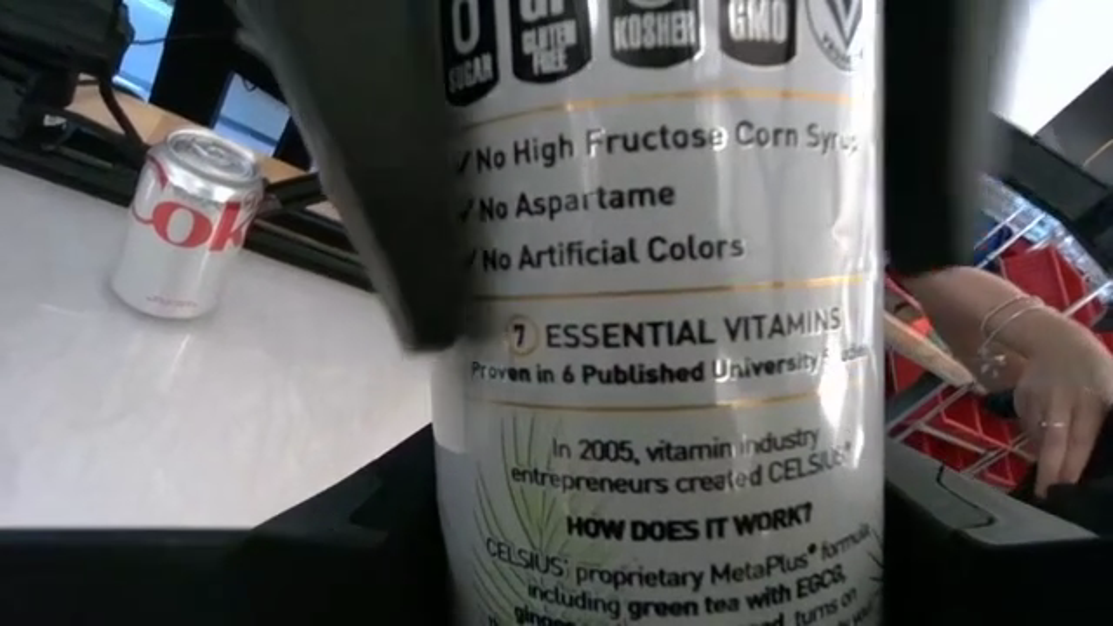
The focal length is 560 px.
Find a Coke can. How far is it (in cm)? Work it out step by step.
Pixel: (183, 223)
Endpoints: (147, 313), (220, 138)
Span in the image = sqrt((220 - 147)**2 + (313 - 138)**2) = 190 px
Physical span ~ 12.7 cm
Distance from the camera = focal length * physical span / span in the image = 560 * 12.7 / 190 = 37.4 cm
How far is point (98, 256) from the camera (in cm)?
39.0
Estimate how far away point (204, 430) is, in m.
0.351
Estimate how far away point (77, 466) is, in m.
0.294
